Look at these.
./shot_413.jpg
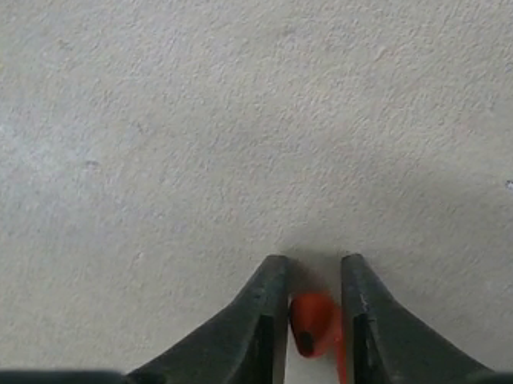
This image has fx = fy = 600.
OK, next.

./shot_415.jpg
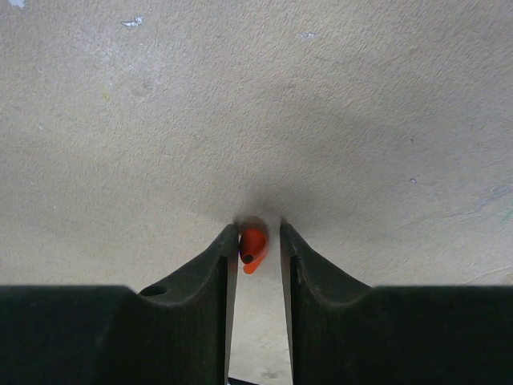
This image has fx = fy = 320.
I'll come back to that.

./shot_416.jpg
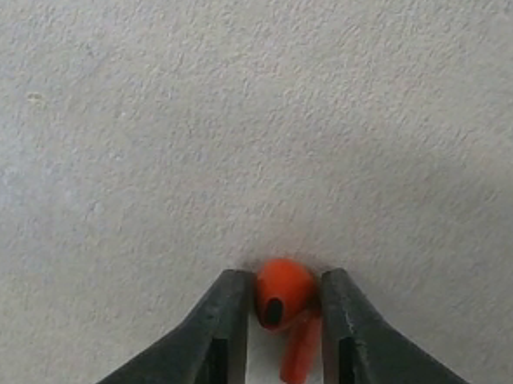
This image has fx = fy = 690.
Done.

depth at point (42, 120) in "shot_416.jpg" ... 5.7 inches
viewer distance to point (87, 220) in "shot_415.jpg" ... 6.2 inches
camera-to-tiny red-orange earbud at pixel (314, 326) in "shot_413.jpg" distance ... 5.9 inches
